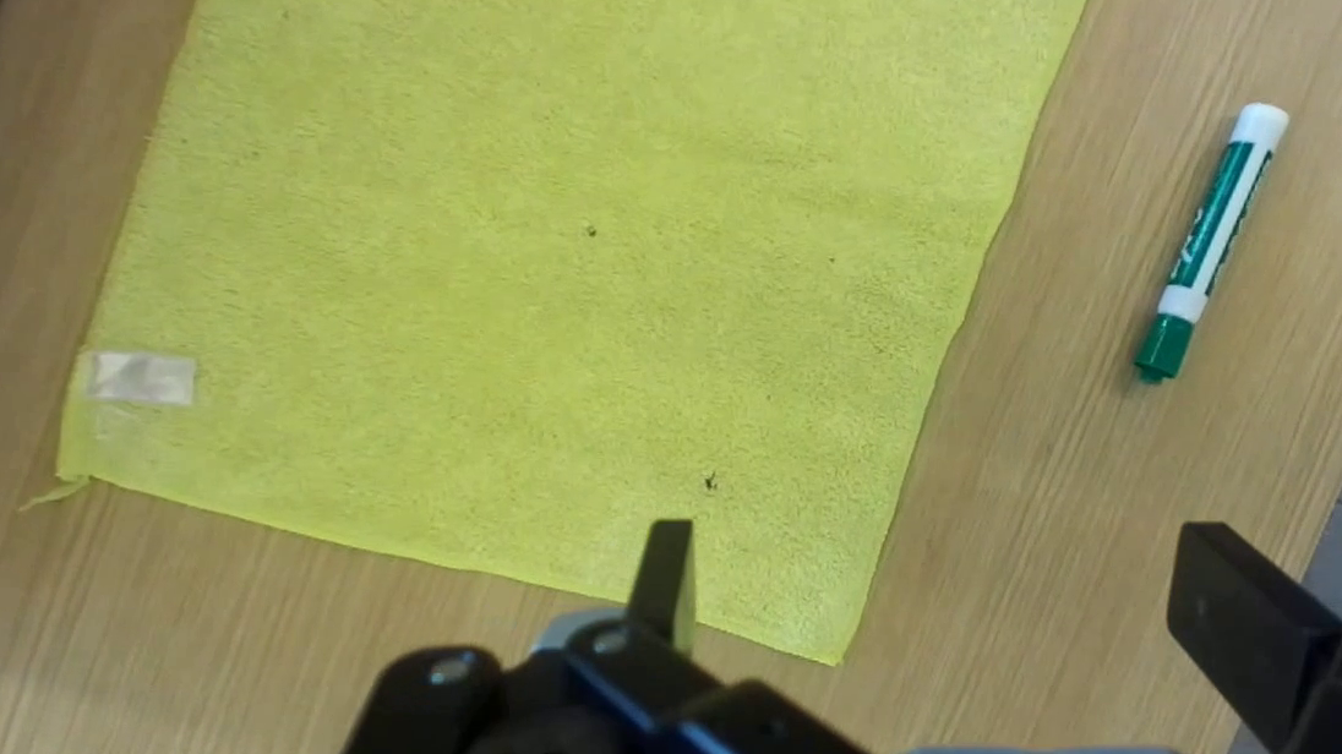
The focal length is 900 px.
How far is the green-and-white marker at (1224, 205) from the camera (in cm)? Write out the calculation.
Real span: about 12.0 cm
Opposite edges: (1148, 382), (1269, 105)
Span in pixels = sqrt((1269 - 1148)^2 + (382 - 105)^2) = 302 px
Distance = focal length * real span / span in pixels = 900 * 12.0 / 302 = 35.8 cm
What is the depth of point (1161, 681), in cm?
39.5
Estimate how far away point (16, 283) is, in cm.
33.4
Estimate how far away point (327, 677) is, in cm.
35.9
